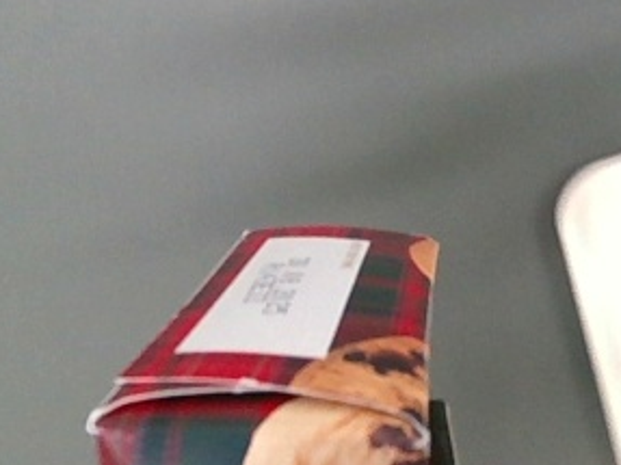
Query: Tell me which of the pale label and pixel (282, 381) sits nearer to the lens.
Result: Pixel (282, 381)
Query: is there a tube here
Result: No
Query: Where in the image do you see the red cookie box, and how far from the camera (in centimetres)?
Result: (288, 370), 10.4 cm
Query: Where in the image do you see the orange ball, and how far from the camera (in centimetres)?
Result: The camera can't see the orange ball from here.
